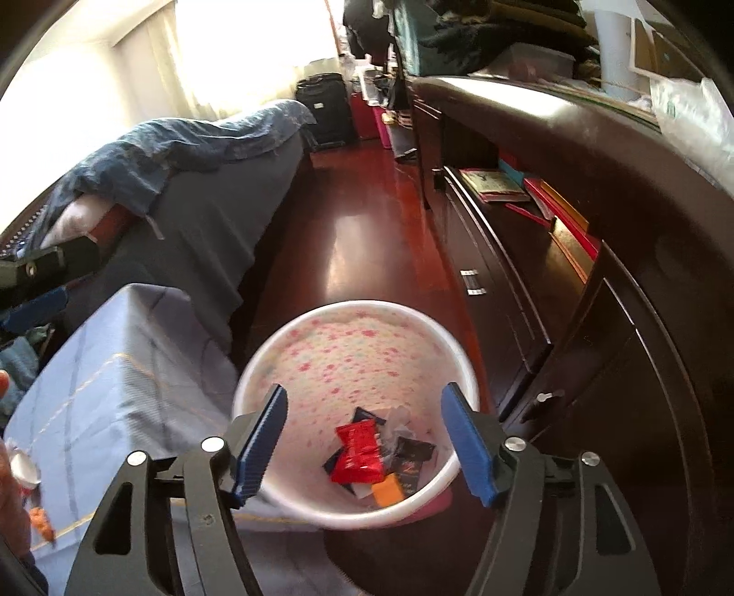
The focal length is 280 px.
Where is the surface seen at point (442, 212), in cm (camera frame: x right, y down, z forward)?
(26.1, -33.9, 85.7)

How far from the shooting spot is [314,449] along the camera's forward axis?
1.245 feet

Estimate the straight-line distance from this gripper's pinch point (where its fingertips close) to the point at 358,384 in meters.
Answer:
0.290

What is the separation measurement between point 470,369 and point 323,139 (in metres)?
2.576

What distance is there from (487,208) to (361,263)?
603 mm

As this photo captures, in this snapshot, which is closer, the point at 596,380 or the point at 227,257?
the point at 596,380

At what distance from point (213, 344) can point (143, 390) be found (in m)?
0.364

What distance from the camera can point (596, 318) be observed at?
0.183 meters

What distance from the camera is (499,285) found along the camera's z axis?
44.7 centimetres

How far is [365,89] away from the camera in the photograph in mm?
1623

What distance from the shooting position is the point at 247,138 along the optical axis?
82.5 centimetres

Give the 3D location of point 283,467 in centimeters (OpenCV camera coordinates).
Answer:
(-8.6, 16.5, 26.3)

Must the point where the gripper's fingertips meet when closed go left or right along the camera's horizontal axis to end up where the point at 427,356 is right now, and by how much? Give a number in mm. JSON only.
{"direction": "right", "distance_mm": 68}

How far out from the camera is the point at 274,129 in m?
1.066

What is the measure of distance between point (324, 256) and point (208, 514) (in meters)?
1.115

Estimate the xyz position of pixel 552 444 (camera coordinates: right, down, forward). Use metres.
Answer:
(0.240, 0.165, 0.269)

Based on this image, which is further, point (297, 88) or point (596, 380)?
point (297, 88)

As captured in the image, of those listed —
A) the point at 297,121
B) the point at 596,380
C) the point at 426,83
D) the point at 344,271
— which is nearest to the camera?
the point at 596,380

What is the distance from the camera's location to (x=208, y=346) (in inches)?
20.90

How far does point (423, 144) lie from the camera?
2.895 feet

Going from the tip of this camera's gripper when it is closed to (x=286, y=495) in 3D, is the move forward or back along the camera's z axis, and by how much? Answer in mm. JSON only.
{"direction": "forward", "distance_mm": 58}

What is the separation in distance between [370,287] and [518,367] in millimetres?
630

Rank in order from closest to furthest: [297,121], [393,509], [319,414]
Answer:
[393,509]
[319,414]
[297,121]

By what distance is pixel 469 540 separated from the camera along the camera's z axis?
402mm

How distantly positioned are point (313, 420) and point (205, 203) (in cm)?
65.4

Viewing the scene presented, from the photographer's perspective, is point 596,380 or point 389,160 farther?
point 389,160

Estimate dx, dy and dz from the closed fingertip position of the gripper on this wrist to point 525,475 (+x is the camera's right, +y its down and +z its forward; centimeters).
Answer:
(4.1, 0.5, -7.4)
